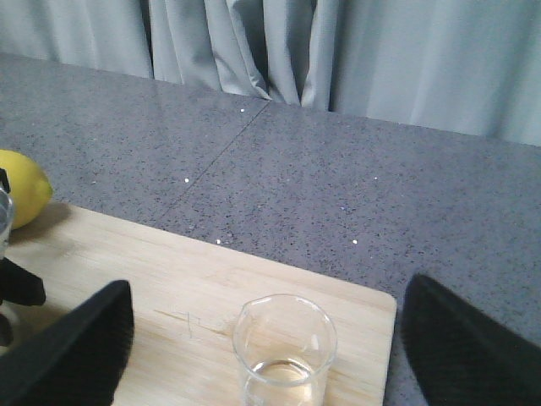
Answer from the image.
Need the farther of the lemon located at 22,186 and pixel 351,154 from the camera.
pixel 351,154
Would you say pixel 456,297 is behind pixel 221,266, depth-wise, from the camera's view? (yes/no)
No
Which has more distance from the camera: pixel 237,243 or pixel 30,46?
pixel 30,46
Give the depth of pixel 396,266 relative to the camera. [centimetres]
34.3
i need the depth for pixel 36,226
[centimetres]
34.3
